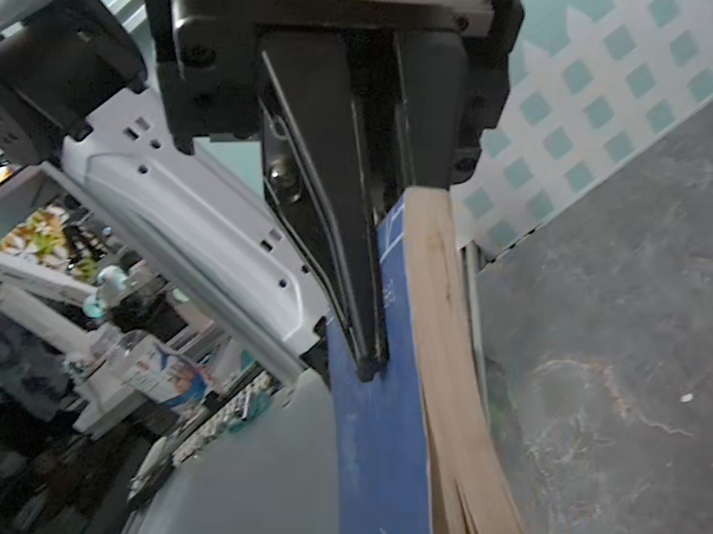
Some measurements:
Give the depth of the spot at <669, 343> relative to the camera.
16.4 inches
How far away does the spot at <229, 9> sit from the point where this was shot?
6.9 inches
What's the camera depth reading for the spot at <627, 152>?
28.8 inches
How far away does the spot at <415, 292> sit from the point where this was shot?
5.2 inches
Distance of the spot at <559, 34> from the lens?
27.0 inches
